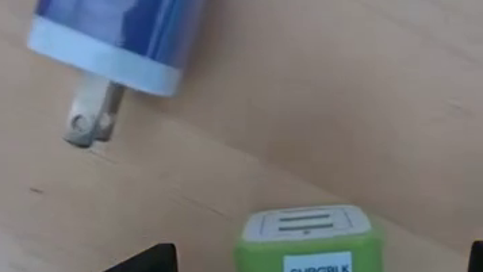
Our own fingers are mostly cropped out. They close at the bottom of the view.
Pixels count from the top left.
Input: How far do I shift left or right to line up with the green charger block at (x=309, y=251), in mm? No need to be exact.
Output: 7 mm to the left
